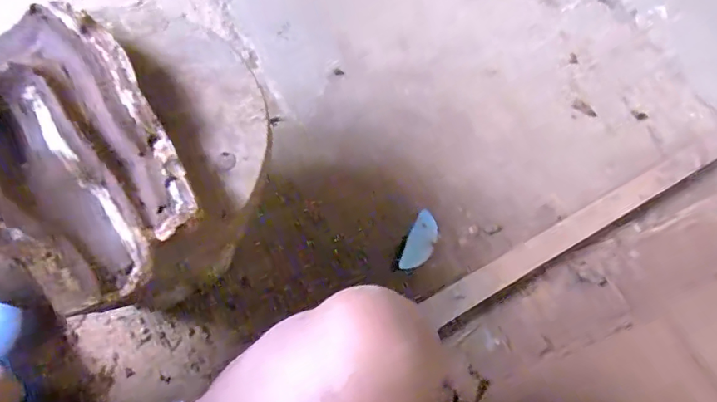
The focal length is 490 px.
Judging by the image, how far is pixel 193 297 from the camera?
772 mm

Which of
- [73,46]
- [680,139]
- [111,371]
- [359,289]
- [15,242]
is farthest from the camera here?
[680,139]

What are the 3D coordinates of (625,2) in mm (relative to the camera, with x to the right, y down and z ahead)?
(628, -466, 1149)

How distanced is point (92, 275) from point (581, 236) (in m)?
0.721

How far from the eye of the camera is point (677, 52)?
1.100m

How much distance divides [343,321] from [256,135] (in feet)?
1.063

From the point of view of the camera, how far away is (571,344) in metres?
0.781

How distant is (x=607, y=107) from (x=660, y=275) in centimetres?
35.5

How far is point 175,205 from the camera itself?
49.7 centimetres

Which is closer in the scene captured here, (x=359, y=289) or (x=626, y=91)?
(x=359, y=289)

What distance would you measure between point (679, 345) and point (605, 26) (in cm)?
72.4

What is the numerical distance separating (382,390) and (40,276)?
359mm

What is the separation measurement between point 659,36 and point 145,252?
3.877ft

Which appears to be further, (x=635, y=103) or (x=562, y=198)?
(x=635, y=103)

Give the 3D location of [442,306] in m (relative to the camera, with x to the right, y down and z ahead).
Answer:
(0.133, 0.167, 0.771)

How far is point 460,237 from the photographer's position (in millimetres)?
865

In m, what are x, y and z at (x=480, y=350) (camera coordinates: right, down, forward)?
(0.190, 0.233, 0.764)

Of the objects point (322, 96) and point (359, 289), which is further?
point (322, 96)

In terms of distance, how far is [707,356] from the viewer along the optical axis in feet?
2.489

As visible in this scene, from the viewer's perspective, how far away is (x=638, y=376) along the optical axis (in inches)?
29.72

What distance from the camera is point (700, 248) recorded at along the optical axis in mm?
857

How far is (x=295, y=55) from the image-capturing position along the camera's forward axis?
101.6cm

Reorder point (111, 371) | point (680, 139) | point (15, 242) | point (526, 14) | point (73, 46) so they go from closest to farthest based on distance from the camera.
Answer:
point (15, 242) < point (73, 46) < point (111, 371) < point (680, 139) < point (526, 14)
